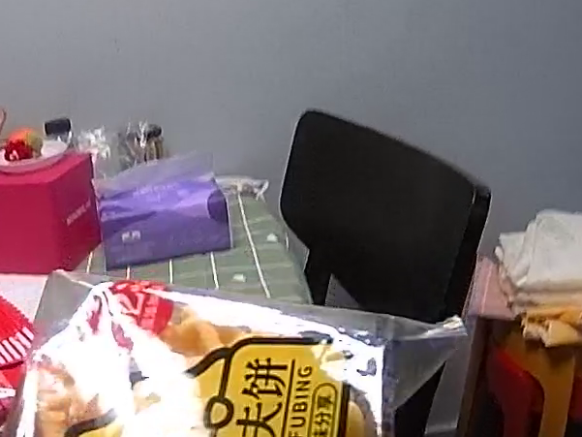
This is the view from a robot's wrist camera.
**If this photo were printed across a two-page spread, which page would the pink box at (x=37, y=218) be on, left or right?
[a] right
[b] left**
b

**From which side should air be blown at the purple tissue pack to move it toward the photo's middle, right or left?
[a] left
[b] right**
a

**If the photo were flipped vertically, which side would the purple tissue pack be on, right or left?
[a] left
[b] right**
a

